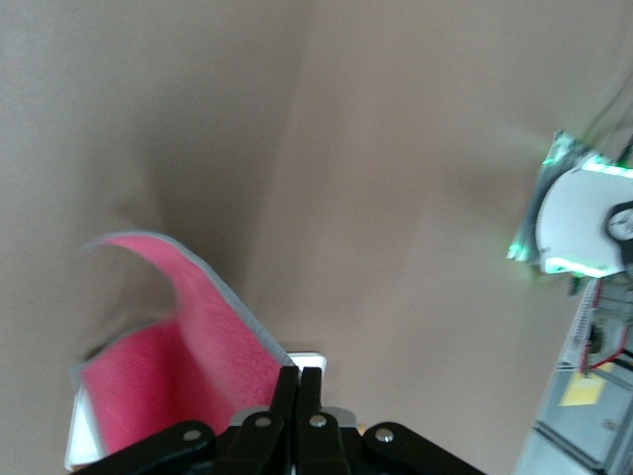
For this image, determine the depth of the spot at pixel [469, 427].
658 millimeters from the camera.
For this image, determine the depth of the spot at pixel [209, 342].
197 millimeters from the camera.
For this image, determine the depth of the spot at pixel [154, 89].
323 millimeters from the camera.
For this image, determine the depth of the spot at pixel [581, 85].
566 millimeters from the camera.
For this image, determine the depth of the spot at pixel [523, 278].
620 millimeters from the camera.
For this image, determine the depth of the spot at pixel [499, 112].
505 millimeters from the camera.
